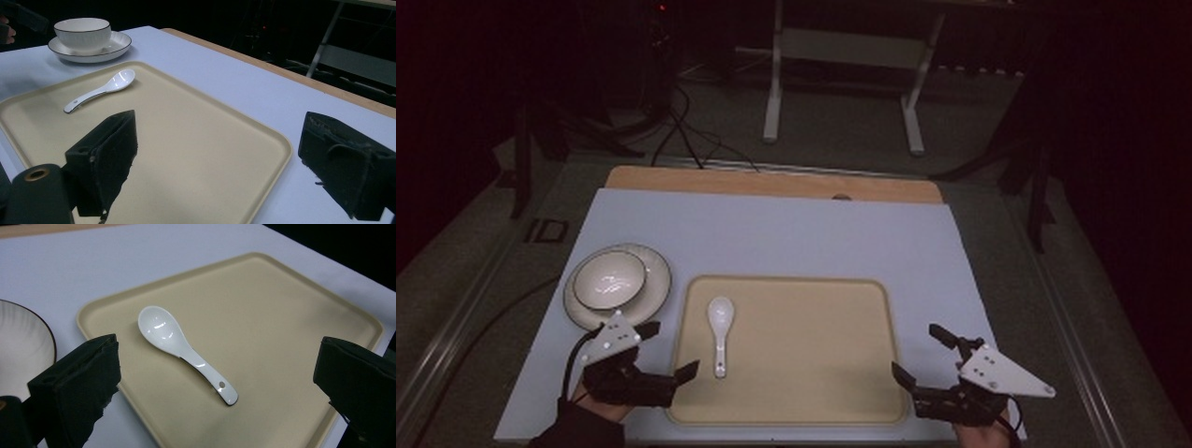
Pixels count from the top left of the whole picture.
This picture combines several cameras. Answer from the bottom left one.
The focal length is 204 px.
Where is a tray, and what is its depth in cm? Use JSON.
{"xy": [288, 331], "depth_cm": 28.4}
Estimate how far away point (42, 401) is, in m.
0.055
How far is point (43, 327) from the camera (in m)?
0.185
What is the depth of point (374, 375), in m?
0.063
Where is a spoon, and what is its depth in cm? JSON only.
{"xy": [184, 350], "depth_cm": 22.0}
